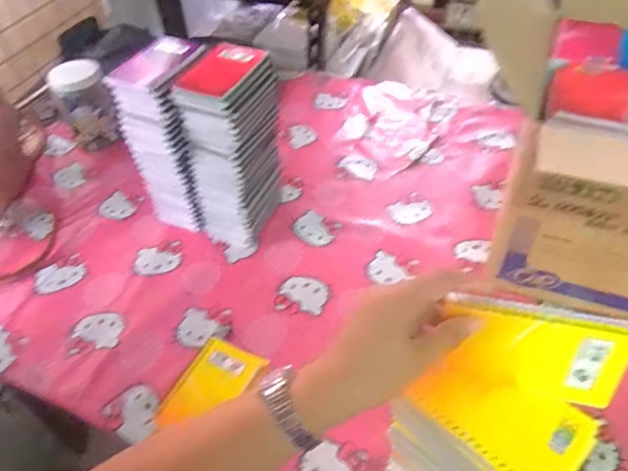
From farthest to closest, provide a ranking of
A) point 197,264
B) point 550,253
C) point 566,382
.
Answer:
point 197,264 > point 550,253 > point 566,382

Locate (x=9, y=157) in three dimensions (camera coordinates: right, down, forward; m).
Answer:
(-0.597, -0.152, 0.968)

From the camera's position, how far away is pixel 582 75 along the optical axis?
2.163ft

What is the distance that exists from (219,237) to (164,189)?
0.397 feet

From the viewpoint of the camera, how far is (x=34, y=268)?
0.81 m

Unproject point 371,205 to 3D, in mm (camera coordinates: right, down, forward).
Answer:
(102, -54, 894)

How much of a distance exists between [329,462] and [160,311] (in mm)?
334

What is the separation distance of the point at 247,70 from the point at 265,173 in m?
0.18

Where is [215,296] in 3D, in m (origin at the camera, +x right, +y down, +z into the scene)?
(-0.154, 0.094, 0.775)

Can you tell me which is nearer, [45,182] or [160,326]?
[160,326]

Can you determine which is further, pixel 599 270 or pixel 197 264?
pixel 197 264

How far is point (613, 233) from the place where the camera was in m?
0.62

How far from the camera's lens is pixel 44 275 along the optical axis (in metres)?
0.79

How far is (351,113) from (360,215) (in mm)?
328

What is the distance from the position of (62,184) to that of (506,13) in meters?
0.82

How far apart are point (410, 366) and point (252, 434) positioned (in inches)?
4.71

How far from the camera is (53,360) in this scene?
694 millimetres

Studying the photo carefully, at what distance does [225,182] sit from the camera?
0.76m

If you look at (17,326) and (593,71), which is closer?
(593,71)

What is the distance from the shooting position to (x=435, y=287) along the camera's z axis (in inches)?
13.67

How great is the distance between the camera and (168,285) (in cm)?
79.3

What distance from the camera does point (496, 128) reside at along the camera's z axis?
1.02 metres

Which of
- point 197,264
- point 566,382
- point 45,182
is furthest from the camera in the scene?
point 45,182
